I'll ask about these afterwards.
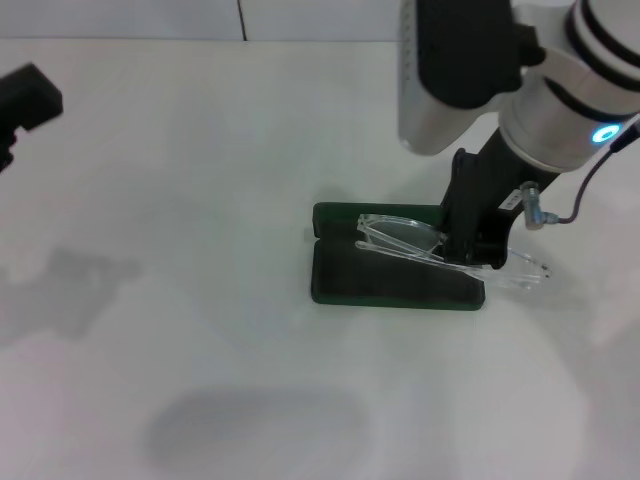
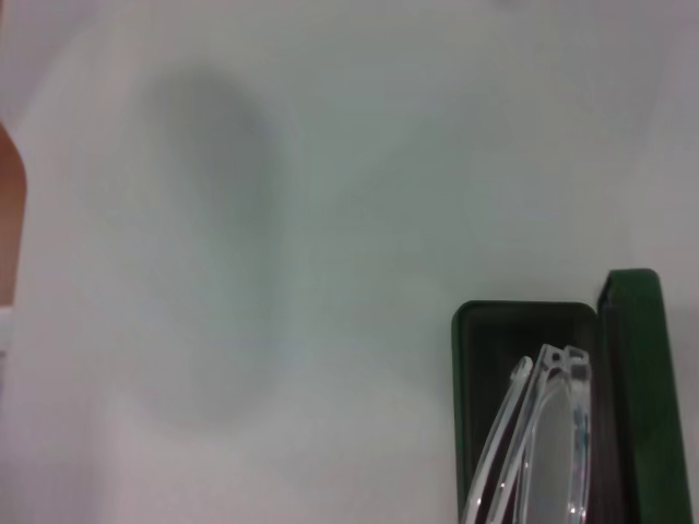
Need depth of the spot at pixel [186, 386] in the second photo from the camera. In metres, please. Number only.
0.31

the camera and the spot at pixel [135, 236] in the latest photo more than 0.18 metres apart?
Yep.

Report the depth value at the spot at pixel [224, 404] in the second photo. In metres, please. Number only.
0.30

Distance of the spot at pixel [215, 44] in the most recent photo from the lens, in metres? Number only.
0.36

